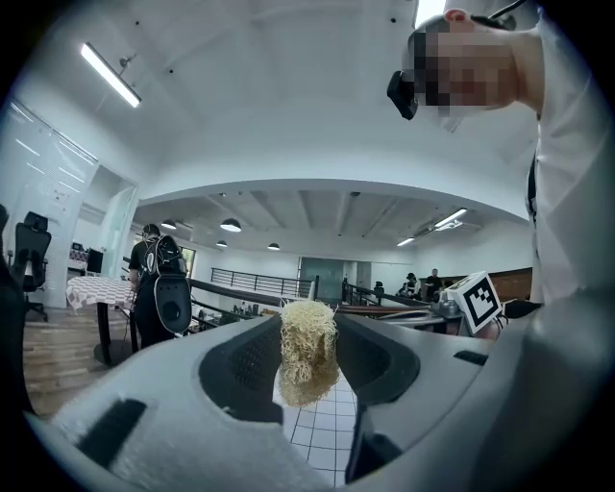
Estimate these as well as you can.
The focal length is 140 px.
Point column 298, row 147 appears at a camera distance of 150 cm.
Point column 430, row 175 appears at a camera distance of 125 cm.
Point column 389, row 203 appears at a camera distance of 396 cm.
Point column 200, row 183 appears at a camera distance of 162 cm.
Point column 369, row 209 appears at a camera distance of 464 cm.
